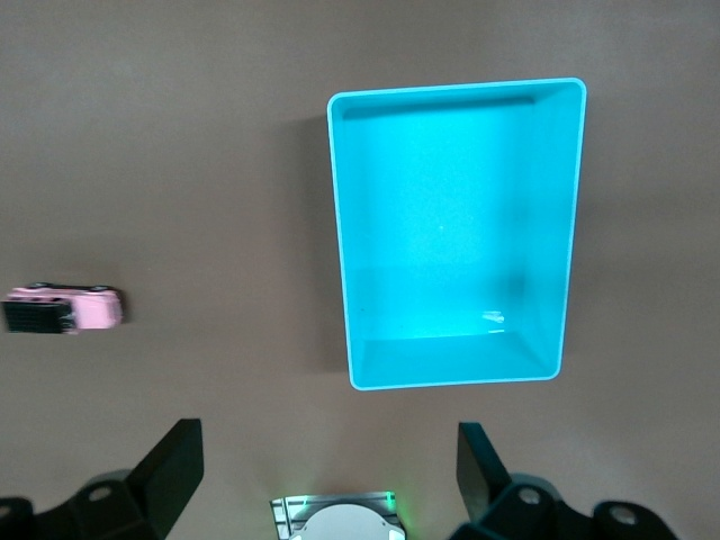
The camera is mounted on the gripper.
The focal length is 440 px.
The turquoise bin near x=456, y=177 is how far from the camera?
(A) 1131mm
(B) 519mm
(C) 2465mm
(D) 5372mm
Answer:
(B)
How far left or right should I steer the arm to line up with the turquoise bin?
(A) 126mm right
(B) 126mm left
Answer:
(A)
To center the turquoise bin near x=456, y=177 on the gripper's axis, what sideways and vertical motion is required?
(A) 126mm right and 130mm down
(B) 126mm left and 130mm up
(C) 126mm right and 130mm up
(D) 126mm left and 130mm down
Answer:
(C)
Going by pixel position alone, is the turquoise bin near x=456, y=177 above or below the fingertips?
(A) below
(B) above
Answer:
(B)
